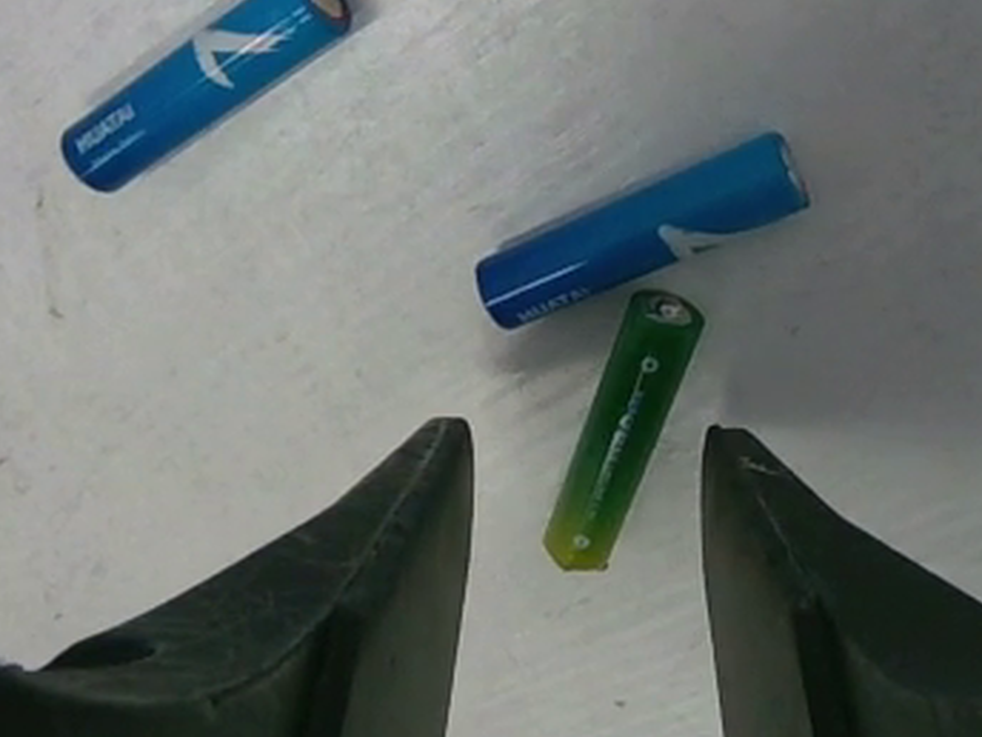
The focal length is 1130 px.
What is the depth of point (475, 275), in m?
0.148
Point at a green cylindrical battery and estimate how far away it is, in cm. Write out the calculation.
Pixel: (657, 332)
Endpoints: (585, 419), (655, 445)
Size in the image = √((655 − 585)² + (445 − 419)²) = 75 px
Actual size ≈ 1.0 cm
Distance = focal length × actual size ÷ size in the image = 1130 × 1.0 ÷ 75 = 15.1 cm
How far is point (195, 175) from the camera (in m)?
0.155
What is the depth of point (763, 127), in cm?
13.9
